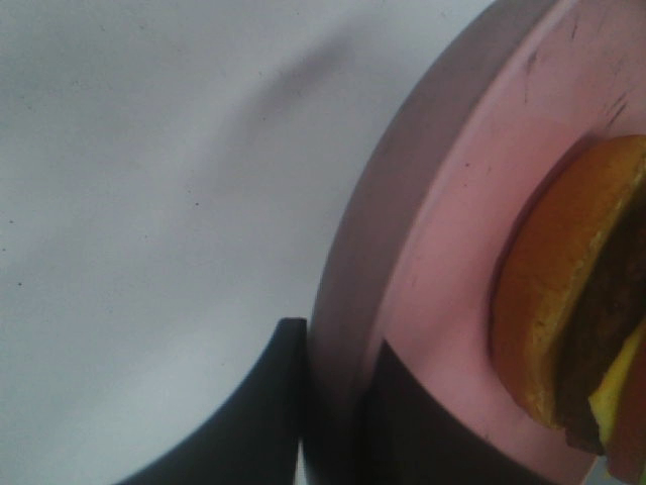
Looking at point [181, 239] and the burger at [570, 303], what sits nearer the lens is the burger at [570, 303].
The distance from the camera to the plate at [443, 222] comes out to 12.7 cm.
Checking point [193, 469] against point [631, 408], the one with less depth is point [193, 469].
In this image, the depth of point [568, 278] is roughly 13.6 cm.
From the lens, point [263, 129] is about 24.0 cm away.
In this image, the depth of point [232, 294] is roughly 25.5 cm.
